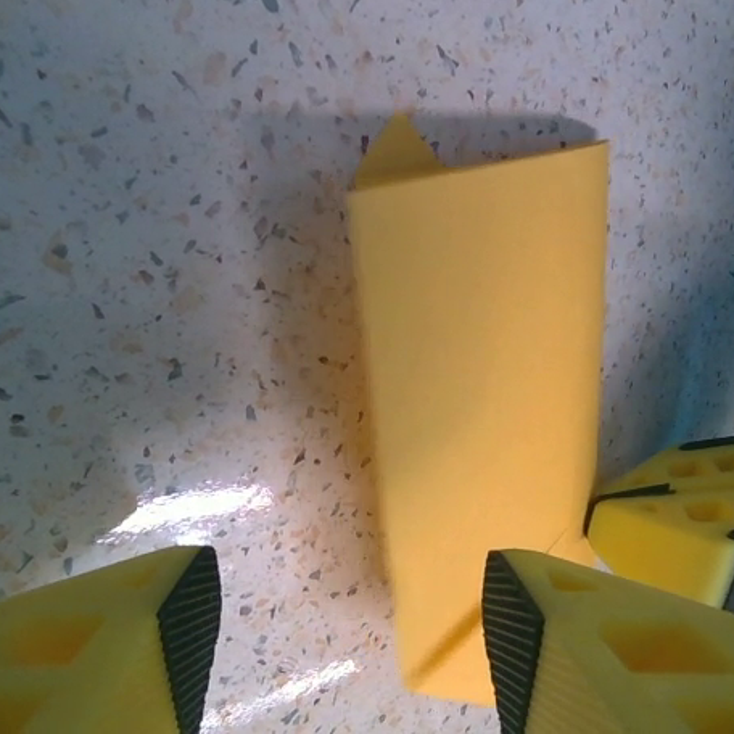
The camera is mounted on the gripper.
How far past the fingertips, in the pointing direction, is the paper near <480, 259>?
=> 6.3 centimeters
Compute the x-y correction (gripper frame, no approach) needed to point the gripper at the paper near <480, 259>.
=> 2.7 centimeters to the right, 2.8 centimeters up
